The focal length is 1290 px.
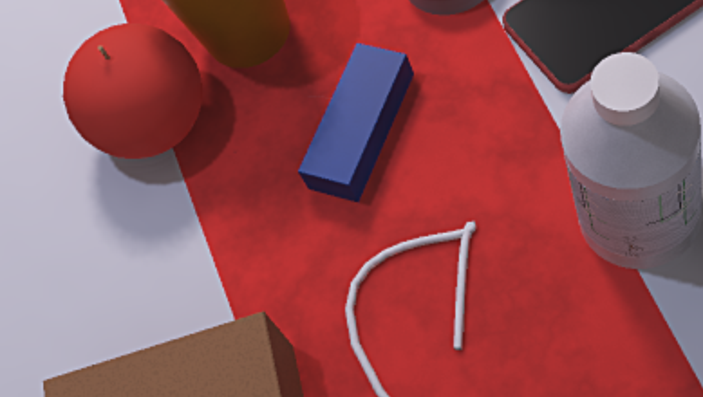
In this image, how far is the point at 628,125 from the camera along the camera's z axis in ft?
1.85

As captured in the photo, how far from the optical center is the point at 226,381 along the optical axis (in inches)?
24.89

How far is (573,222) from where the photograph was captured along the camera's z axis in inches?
26.80

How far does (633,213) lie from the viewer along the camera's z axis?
60.2 centimetres

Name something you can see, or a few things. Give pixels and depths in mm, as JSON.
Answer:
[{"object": "block", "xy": [356, 121], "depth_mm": 716}]

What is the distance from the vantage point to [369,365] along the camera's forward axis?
67.0 cm

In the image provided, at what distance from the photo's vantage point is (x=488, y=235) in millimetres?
690

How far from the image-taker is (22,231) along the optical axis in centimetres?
76.6

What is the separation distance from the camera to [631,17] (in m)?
0.72
